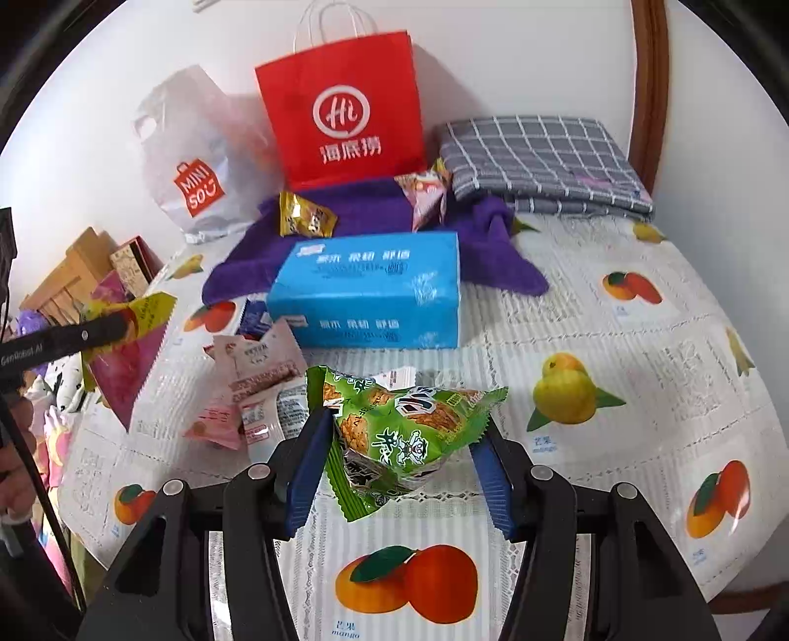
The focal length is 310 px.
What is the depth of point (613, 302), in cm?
24.9
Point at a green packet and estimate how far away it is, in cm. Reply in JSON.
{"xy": [393, 439], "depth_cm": 9.2}
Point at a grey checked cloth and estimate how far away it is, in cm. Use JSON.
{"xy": [543, 163], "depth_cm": 37.5}
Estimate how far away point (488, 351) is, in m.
0.236
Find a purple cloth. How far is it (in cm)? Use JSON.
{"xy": [371, 205], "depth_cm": 42.4}
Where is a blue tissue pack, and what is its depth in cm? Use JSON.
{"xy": [382, 290], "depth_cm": 21.3}
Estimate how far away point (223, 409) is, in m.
0.196
